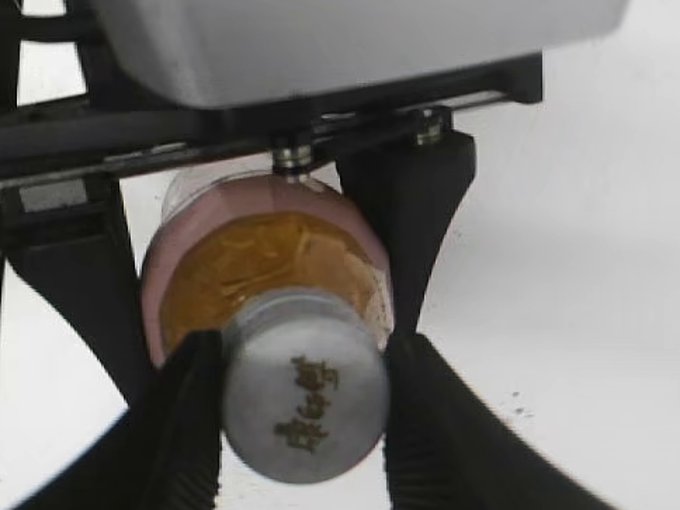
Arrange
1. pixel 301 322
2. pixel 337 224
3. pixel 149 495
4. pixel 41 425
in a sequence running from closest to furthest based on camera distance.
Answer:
pixel 149 495
pixel 301 322
pixel 337 224
pixel 41 425

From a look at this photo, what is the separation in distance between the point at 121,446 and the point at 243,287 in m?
0.060

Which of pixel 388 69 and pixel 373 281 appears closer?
pixel 388 69

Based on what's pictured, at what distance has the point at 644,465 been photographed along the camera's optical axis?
1.266 ft

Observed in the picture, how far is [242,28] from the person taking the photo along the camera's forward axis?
74 millimetres

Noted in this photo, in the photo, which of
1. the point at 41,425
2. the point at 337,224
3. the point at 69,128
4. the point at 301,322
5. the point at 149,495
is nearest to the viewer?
the point at 149,495

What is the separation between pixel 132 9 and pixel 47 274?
85 mm

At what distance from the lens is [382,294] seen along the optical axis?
0.530 feet

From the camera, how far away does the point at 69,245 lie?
140 millimetres

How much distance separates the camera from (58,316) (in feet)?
1.037

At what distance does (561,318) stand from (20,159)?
29.1 centimetres

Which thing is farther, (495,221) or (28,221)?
(495,221)

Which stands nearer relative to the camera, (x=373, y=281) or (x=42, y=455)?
(x=373, y=281)

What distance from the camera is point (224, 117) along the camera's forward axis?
0.125 metres

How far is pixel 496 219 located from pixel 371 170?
183 millimetres

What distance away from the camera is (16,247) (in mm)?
138

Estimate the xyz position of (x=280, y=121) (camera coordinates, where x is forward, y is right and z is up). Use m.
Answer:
(0.129, -0.011, 0.025)

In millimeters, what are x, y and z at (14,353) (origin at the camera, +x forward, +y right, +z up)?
(316, -150, -45)

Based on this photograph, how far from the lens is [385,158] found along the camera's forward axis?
0.550ft

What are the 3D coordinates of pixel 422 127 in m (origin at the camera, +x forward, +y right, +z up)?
(0.164, 0.020, 0.030)

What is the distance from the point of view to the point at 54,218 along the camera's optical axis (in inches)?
5.71

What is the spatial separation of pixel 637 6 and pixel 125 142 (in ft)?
0.948

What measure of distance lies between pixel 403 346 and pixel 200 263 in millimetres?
53
